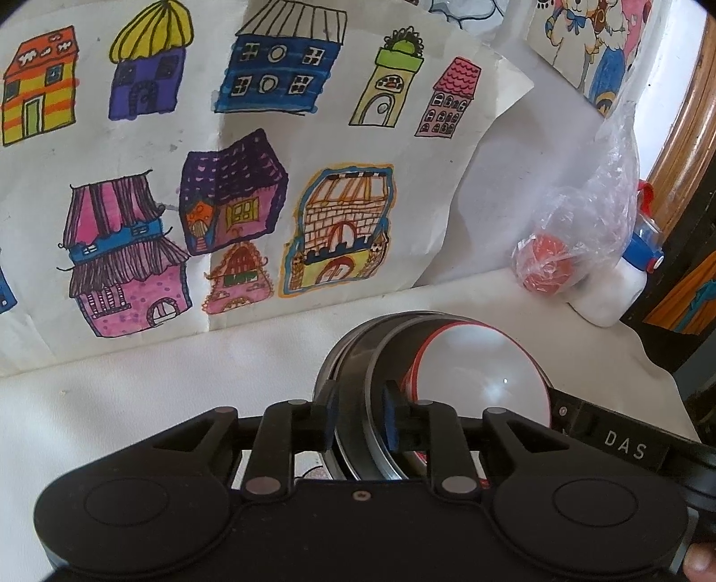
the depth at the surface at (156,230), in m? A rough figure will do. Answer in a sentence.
Measured from the camera, the surface at (156,230) is 0.15 meters away.
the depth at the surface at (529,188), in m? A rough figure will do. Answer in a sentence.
Measured from the camera, the surface at (529,188) is 0.31 meters away.
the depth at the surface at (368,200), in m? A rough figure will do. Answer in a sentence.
Measured from the camera, the surface at (368,200) is 0.22 meters away.
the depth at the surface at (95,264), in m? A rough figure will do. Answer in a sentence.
Measured from the camera, the surface at (95,264) is 0.14 meters away.
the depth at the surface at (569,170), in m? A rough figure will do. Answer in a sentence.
Measured from the camera, the surface at (569,170) is 0.31 meters away.
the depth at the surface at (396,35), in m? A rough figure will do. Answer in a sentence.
Measured from the camera, the surface at (396,35) is 0.13 meters away.
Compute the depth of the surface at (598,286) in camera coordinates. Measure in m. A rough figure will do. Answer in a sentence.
The camera's distance to the surface at (598,286) comes out to 0.33 meters.
